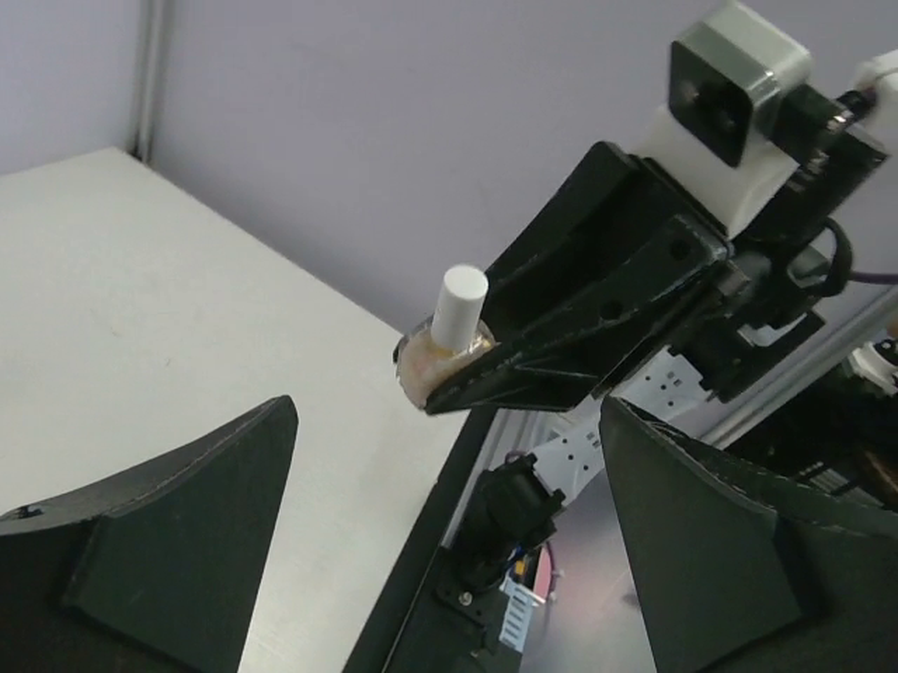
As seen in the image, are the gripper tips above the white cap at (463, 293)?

No.

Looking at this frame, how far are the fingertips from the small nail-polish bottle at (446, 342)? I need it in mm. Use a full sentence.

The distance from the fingertips to the small nail-polish bottle at (446, 342) is 56 mm.

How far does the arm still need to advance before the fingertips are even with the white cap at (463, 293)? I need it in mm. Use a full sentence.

For the fingertips to be even with the white cap at (463, 293), the arm must advance 49 mm.

